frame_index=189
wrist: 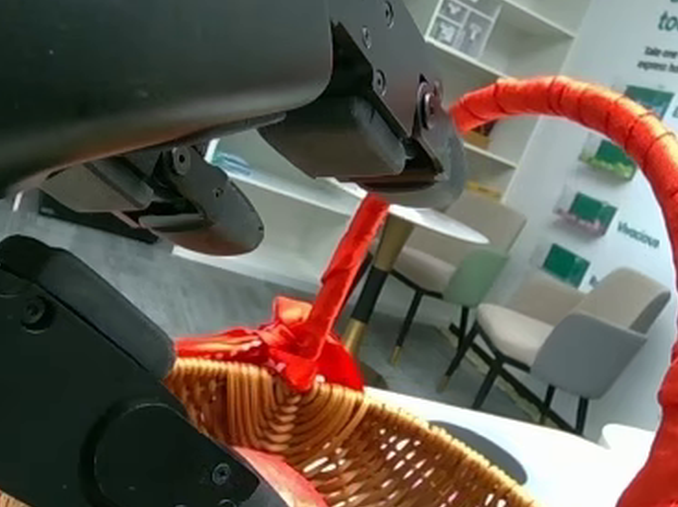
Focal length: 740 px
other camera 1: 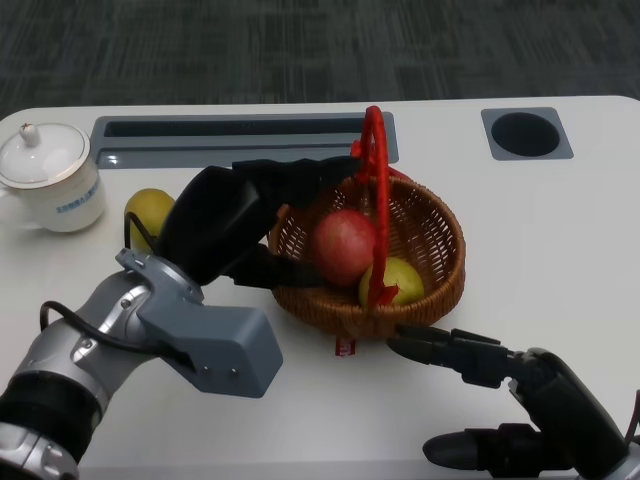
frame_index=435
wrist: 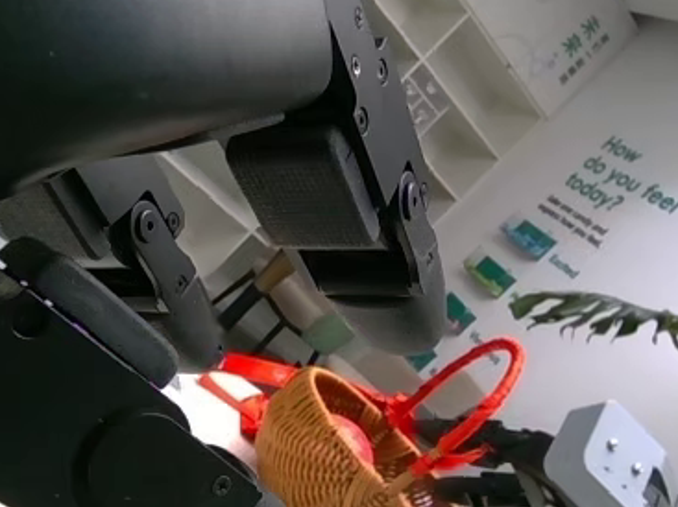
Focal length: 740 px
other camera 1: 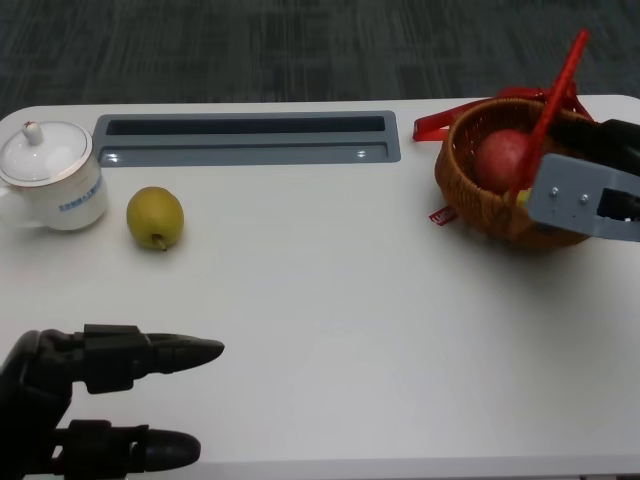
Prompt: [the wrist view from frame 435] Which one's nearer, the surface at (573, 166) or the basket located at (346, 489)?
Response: basket located at (346, 489)

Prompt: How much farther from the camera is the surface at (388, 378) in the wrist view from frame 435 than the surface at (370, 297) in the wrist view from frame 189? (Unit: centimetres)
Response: 51

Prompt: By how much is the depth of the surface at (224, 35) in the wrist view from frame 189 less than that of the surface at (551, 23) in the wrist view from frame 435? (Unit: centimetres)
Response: 389

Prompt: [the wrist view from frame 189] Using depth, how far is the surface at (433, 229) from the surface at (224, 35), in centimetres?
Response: 288

